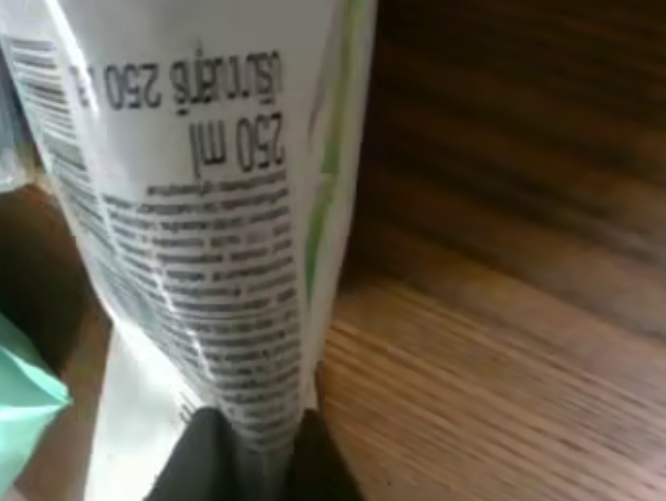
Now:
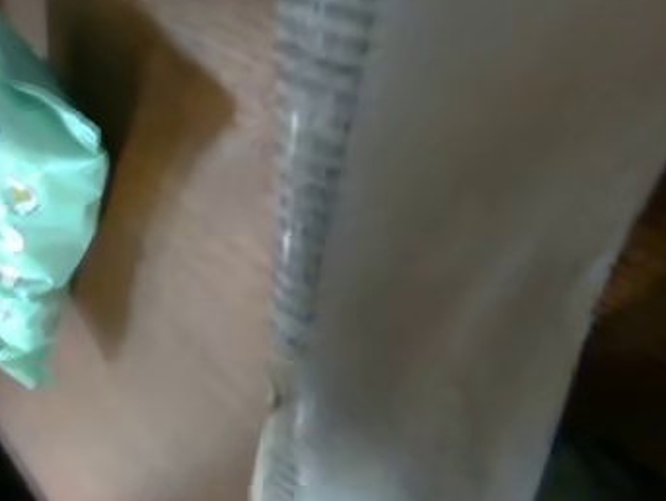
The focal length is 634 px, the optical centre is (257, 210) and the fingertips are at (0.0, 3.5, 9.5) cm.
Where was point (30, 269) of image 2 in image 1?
out of view
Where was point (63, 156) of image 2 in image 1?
[22, 405]
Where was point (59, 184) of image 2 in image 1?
[14, 425]
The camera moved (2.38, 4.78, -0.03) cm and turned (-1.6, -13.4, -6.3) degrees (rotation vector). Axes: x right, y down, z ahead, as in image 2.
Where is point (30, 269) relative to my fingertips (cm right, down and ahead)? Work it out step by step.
Same point in image 1: out of view, so can't triangulate
Estimated depth ≈ 18.6 cm
Right of the camera = (x - centre x) × depth / focal length = (30 - 257) × 18.6 / 634 = -6.7 cm
Down from the camera = (y - centre y) × depth / focal length = (269 - 210) × 18.6 / 634 = 1.7 cm
From the fingertips = (right, down, depth) - fingertips = (-6.7, 1.7, 18.6) - (0.0, 3.5, 9.5) = (-6.7, -1.8, 9.1) cm
If I closed now, would that point be between the fingertips? no
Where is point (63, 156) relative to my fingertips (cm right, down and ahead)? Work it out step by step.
Same point in image 1: (22, 405)
Lens distortion: small
With the camera's turn undone = (22, 405) rotated by (1.6, 13.4, 6.3) degrees = (163, 358)
Shift in y = 358 - 156 = 202 px
Pixels from centre = 358 - 210 = 148 px
Depth = (focal length × move down - pixels from centre × move ahead) / shift = (634 × 4.78 - 148 × (-0.03)) / 202 = (3030.52 - (-4.44)) / 202 = 3034.96 / 202 = 15.0 cm
Right of the camera = (x - centre x) × depth / focal length = (63 - 257) × 15.0 / 634 = -4.6 cm
Down from the camera = (y - centre y) × depth / focal length = (156 - 210) × 15.0 / 634 = -1.3 cm
From the fingertips = (right, down, depth) - fingertips = (-4.6, -1.3, 15.0) - (0.0, 3.5, 9.5) = (-4.6, -4.8, 5.5) cm
If I closed now, would that point be between the fingertips? no
